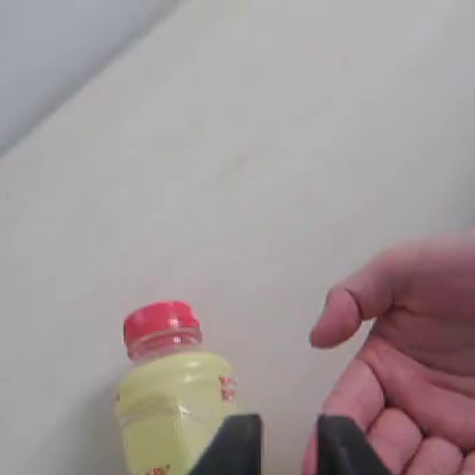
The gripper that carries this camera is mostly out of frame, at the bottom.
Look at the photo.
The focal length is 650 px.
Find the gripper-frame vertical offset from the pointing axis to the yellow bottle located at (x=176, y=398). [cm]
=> 8.4 down
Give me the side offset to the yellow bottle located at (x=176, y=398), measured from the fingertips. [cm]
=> 5.4 to the left
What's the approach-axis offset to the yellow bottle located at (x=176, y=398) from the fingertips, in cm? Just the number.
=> 17.0
